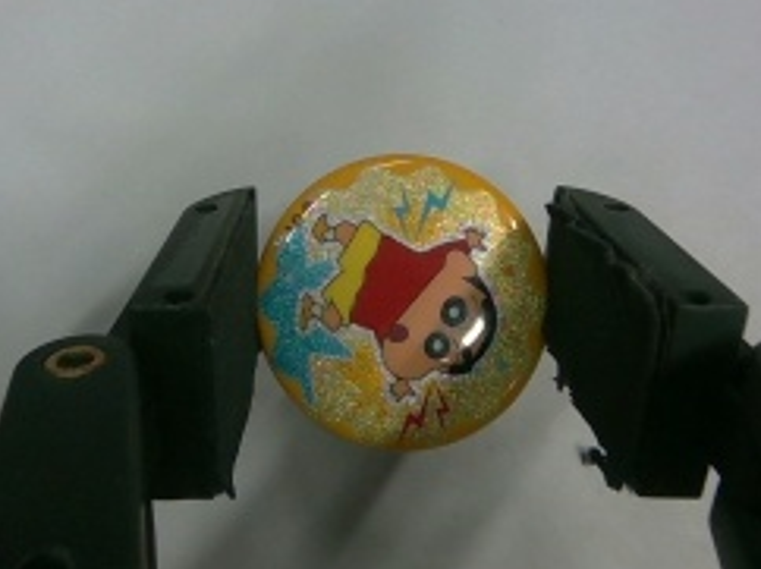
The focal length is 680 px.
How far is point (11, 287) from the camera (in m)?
0.13
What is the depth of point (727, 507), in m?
0.07
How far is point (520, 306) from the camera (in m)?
0.09
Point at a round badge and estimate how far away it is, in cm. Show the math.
Position in the image: (400, 259)
Opposite edges: (400, 155), (400, 447)
Size in pixels = 447 - 155 = 292 px
Physical size ≈ 3.9 cm
Depth = focal length * physical size / size in pixels = 680 * 3.9 / 292 = 9.1 cm
